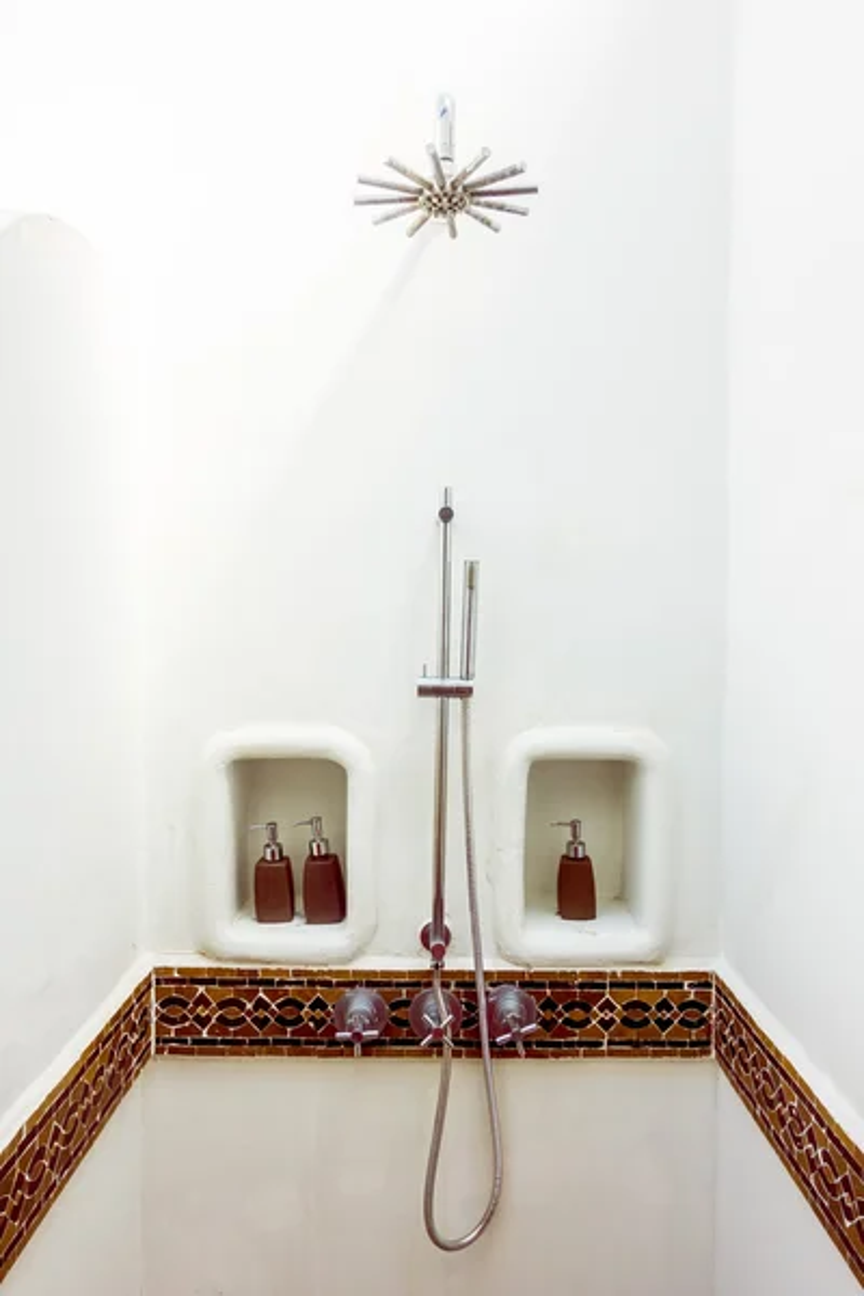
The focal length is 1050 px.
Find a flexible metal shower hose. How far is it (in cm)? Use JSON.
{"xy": [484, 1040], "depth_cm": 166.0}
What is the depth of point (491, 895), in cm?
175.4
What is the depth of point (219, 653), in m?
1.760
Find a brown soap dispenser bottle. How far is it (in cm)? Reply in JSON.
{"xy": [322, 878], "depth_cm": 176.5}
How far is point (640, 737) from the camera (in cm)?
173.9
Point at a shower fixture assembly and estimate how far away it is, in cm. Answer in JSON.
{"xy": [435, 936], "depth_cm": 169.8}
